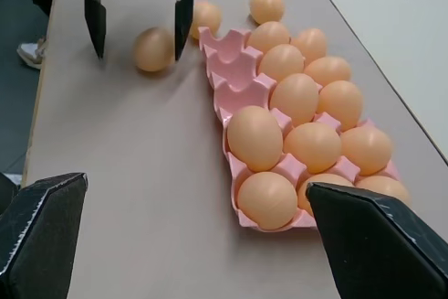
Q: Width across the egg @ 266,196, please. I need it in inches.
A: 1.5 in.
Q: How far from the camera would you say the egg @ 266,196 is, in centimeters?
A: 23.2 cm.
